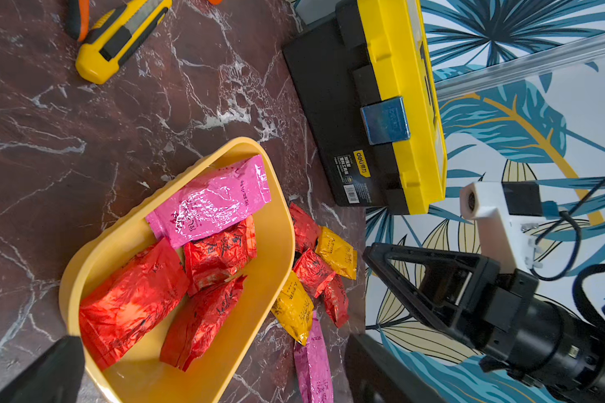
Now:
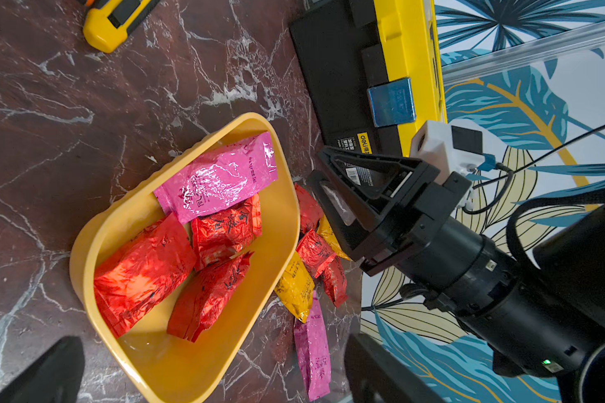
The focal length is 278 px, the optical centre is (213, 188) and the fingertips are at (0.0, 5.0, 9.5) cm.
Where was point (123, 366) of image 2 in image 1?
[109, 399]
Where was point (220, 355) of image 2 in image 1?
[212, 384]
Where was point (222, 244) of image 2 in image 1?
[215, 267]
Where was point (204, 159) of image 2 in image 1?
[196, 184]
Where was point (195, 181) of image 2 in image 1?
[187, 206]
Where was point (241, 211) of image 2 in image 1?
[234, 233]
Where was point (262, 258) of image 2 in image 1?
[256, 281]
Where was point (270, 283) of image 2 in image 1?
[264, 307]
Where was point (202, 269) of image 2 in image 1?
[196, 293]
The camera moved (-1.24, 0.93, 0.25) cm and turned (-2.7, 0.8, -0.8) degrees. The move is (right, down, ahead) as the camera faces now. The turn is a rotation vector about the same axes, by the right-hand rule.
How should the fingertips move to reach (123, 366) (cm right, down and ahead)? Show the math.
Match in image 1: (109, 399)
Lens distortion: small
Corrected for the turn = (109, 399) rotated by (2.7, -0.8, 0.8) degrees = (105, 379)
Disparity in x = 105 − 123 = -18 px
Pixels from centre = 105 − 213 = -108 px
Depth = (focal length × move right − pixels from centre × move ahead) / disparity = (278 × (-1.24) − (-108) × 0.25) / (-18) = (-344.72 − (-27)) / (-18) = -317.72 / (-18) = 17.7 cm
Right of the camera ≈ -5.7 cm
Down from the camera ≈ 10.6 cm
Offset = (right, down, depth) − fingertips = (-5.7, 10.6, 17.7) − (0.0, 5.0, 9.5) = (-5.7, 5.6, 8.2) cm
Would closing now pinch that exact spot? no
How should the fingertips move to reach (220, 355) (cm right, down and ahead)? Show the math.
Match in image 1: (212, 384)
Lens distortion: small
Corrected for the turn = (212, 384) rotated by (2.7, -0.8, 0.8) degrees = (206, 365)
Disparity in x = 206 − 220 = -14 px
Pixels from centre = 206 − 213 = -7 px
Depth = (focal length × move right − pixels from centre × move ahead) / disparity = (278 × (-1.24) − (-7) × 0.25) / (-14) = (-344.72 − (-1.75)) / (-14) = -342.97 / (-14) = 24.5 cm
Right of the camera ≈ 0.6 cm
Down from the camera ≈ 13.8 cm
Offset = (right, down, depth) − fingertips = (0.6, 13.8, 24.5) − (0.0, 5.0, 9.5) = (0.6, 8.8, 15.0) cm
Would closing now pinch that exact spot? no
